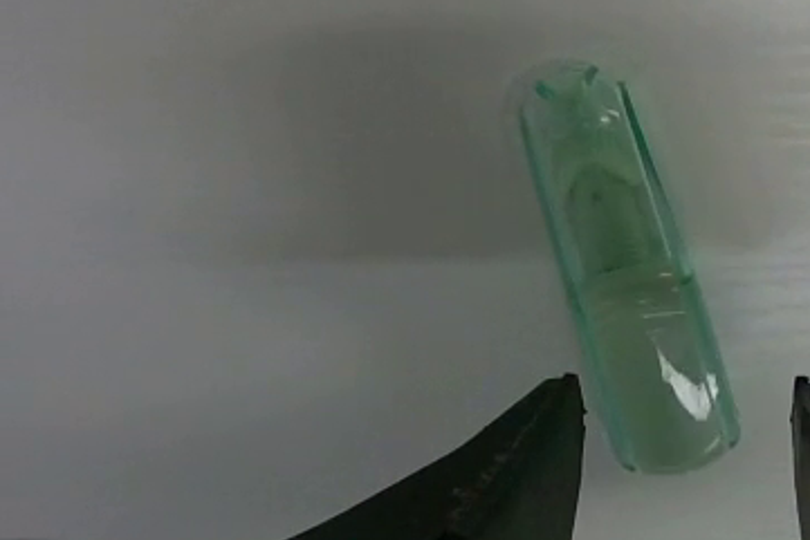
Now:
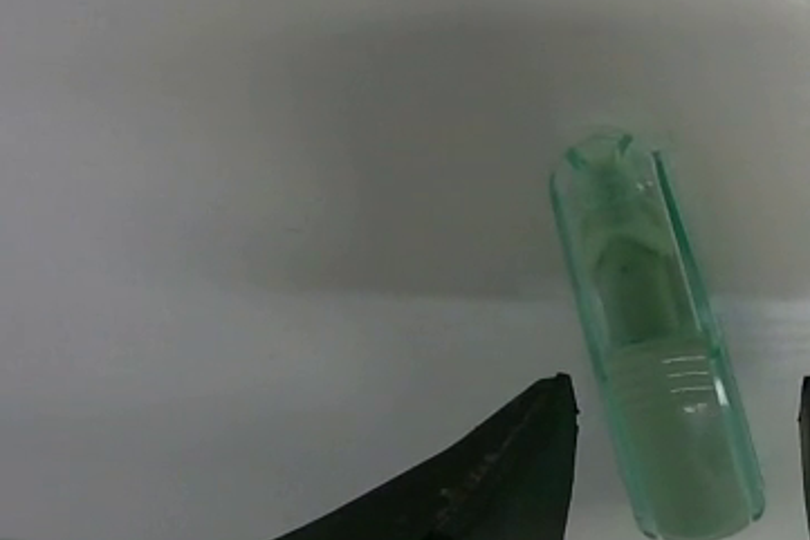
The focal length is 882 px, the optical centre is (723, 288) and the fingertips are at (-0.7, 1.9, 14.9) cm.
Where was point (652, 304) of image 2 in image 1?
[623, 232]
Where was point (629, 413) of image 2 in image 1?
[604, 343]
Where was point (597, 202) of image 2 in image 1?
[566, 132]
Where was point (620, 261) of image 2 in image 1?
[590, 188]
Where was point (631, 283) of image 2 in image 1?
[602, 211]
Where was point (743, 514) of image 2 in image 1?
[720, 442]
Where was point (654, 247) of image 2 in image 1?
[623, 176]
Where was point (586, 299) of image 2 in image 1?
[559, 230]
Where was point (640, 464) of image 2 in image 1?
[617, 396]
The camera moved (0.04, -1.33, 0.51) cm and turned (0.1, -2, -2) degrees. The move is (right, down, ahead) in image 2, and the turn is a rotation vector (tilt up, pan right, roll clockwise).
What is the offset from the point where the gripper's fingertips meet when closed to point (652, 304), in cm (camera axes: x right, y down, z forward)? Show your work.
In image 1: (623, 232)
Lens distortion: small
Without the rotation = (623, 232) rotated by (-0.1, 2, 2) degrees = (656, 231)
Disparity in y = 231 - 304 = -73 px
Pixels from centre = 231 - 288 = -57 px
Depth = (focal length × move down - pixels from centre × move ahead) / disparity = (882 × (-1.33) - (-57) × 0.51) / (-73) = (-1173.06 - (-29.07)) / (-73) = -1143.99 / (-73) = 15.7 cm
Right of the camera = (x - centre x) × depth / focal length = (652 - 723) × 15.7 / 882 = -1.3 cm
Down from the camera = (y - centre y) × depth / focal length = (304 - 288) × 15.7 / 882 = 0.3 cm
From the fingertips = (right, down, depth) - fingertips = (-1.3, 0.3, 15.7) - (-0.7, 1.9, 14.9) = (-0.6, -1.6, 0.8) cm
Between the fingers? no
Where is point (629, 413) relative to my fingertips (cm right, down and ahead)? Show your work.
In image 1: (604, 343)
Lens distortion: small
Without the rotation = (604, 343) rotated by (-0.1, 2, 2) degrees = (633, 341)
Disparity in y = 341 - 413 = -72 px
Pixels from centre = 341 - 288 = 53 px
Depth = (focal length × move down - pixels from centre × move ahead) / disparity = (882 × (-1.33) - 53 × 0.51) / (-72) = (-1173.06 - 27.03) / (-72) = -1200.09 / (-72) = 16.7 cm
Right of the camera = (x - centre x) × depth / focal length = (629 - 723) × 16.7 / 882 = -1.8 cm
Down from the camera = (y - centre y) × depth / focal length = (413 - 288) × 16.7 / 882 = 2.4 cm
From the fingertips = (right, down, depth) - fingertips = (-1.8, 2.4, 16.7) - (-0.7, 1.9, 14.9) = (-1.1, 0.5, 1.8) cm
Between the fingers? maybe
